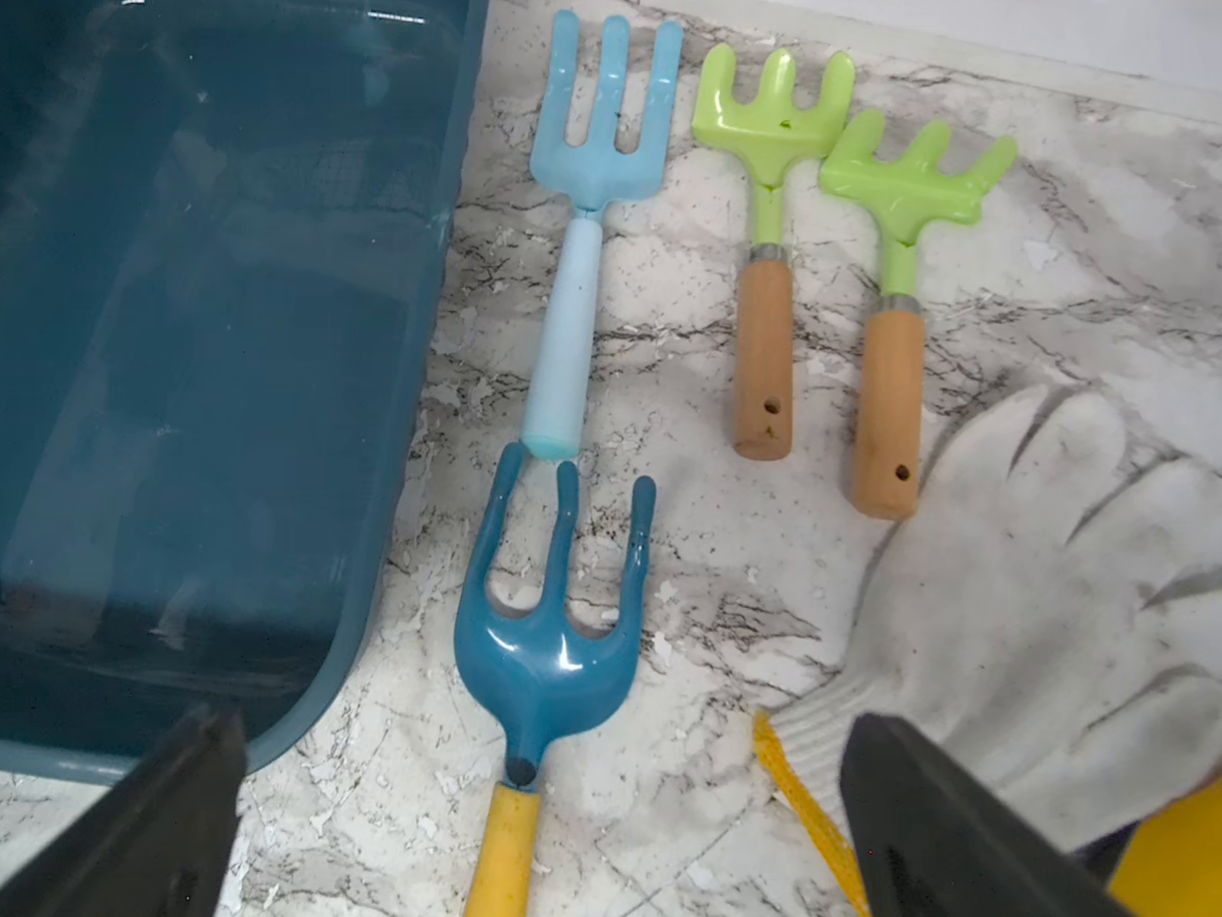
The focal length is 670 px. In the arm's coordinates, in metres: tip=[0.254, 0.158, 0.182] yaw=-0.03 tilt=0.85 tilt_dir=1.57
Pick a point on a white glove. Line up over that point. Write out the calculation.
White glove: pixel (1046, 576)
Spot straight below the gripper: (539, 709)
Gap right in the picture: about 0.192 m
Gap up in the picture: about 0.046 m
Picture right, in the arm's axes = (cos(yaw), sin(yaw)) = (cos(-0.03), sin(-0.03)) = (1.000, -0.030)
Picture up, in the arm's axes = (-sin(yaw), cos(yaw)) = (0.030, 1.000)
Move = gap right * picture right + gap up * picture up = 0.192 * (1.000, -0.030) + 0.046 * (0.030, 1.000) = (0.193, 0.040) m
New position = tip + move = (0.254, 0.158) + (0.193, 0.040) = (0.447, 0.198) m
Length of the move = sqrt(0.193^2 + 0.040^2) = 0.197 m
Already lined up (within 0.02 m)? 0.197 >= 0.02, so no
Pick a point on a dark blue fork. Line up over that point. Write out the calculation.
Dark blue fork: pixel (535, 668)
Spot straight below the gripper: (539, 709)
Gap right in the picture: about -0.001 m
Gap up in the picture: about 0.013 m
Picture right, in the arm's axes = (cos(yaw), sin(yaw)) = (cos(-0.03), sin(-0.03)) = (1.000, -0.030)
Picture up, in the arm's axes = (-sin(yaw), cos(yaw)) = (0.030, 1.000)
Move = gap right * picture right + gap up * picture up = -0.001 * (1.000, -0.030) + 0.013 * (0.030, 1.000) = (-0.001, 0.013) m
New position = tip + move = (0.254, 0.158) + (-0.001, 0.013) = (0.253, 0.171) m
Length of the move = sqrt((-0.001)^2 + 0.013^2) = 0.013 m
Already lined up (within 0.02 m)? 0.013 < 0.02, so yes
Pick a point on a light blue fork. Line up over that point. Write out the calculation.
Light blue fork: pixel (582, 220)
Spot straight below the gripper: (539, 709)
Gap right in the picture: about 0.018 m
Gap up in the picture: about 0.187 m
Picture right, in the arm's axes = (cos(yaw), sin(yaw)) = (cos(-0.03), sin(-0.03)) = (1.000, -0.030)
Picture up, in the arm's axes = (-sin(yaw), cos(yaw)) = (0.030, 1.000)
Move = gap right * picture right + gap up * picture up = 0.018 * (1.000, -0.030) + 0.187 * (0.030, 1.000) = (0.024, 0.186) m
New position = tip + move = (0.254, 0.158) + (0.024, 0.186) = (0.278, 0.344) m
Length of the move = sqrt(0.024^2 + 0.186^2) = 0.188 m
Already lined up (within 0.02 m)? 0.188 >= 0.02, so no
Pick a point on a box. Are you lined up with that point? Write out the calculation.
Box: pixel (27, 305)
Spot straight below the gripper: (539, 709)
Gap right in the picture: about -0.239 m
Gap up in the picture: about 0.155 m
Picture right, in the arm's axes = (cos(yaw), sin(yaw)) = (cos(-0.03), sin(-0.03)) = (1.000, -0.030)
Picture up, in the arm's axes = (-sin(yaw), cos(yaw)) = (0.030, 1.000)
Move = gap right * picture right + gap up * picture up = -0.239 * (1.000, -0.030) + 0.155 * (0.030, 1.000) = (-0.234, 0.162) m
New position = tip + move = (0.254, 0.158) + (-0.234, 0.162) = (0.020, 0.320) m
Length of the move = sqrt((-0.234)^2 + 0.162^2) = 0.285 m
Lined up (within 0.02 m)? 0.285 >= 0.02, so no
